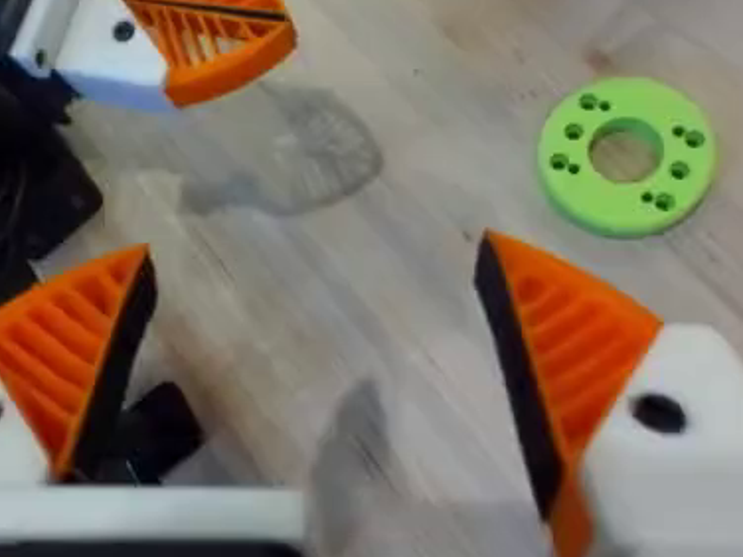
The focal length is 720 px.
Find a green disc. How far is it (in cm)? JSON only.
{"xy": [633, 105], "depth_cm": 39.8}
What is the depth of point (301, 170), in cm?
46.6
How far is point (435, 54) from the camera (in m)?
0.46
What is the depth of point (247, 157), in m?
0.48
